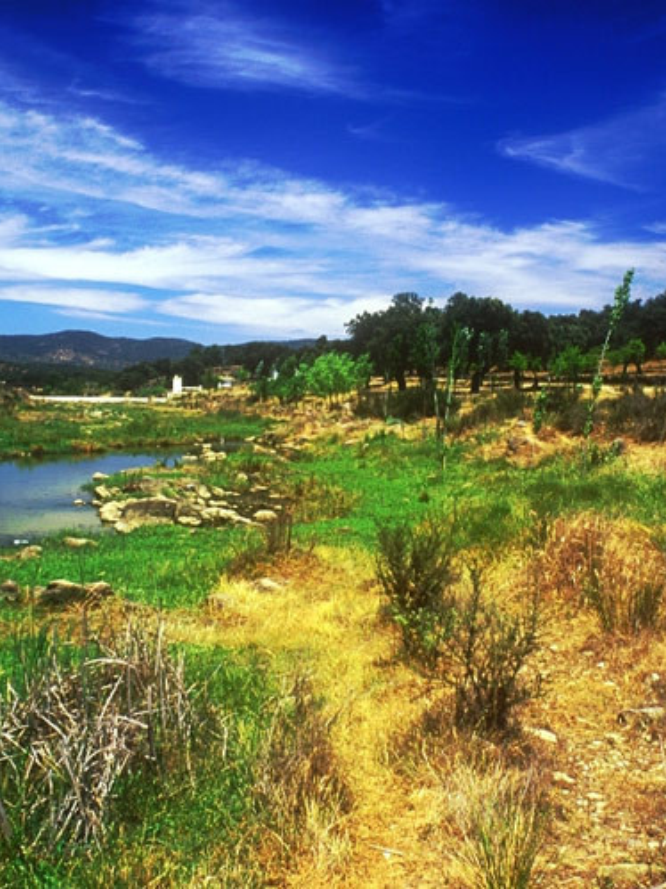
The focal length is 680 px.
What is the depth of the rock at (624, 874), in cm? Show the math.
Edges: (597, 874), (651, 874)
Physical size ~ 26.1 cm
Size in the image = 651 - 597 = 54 px
Depth = focal length * physical size / size in the image = 680 * 26.1 / 54 = 328.7 cm
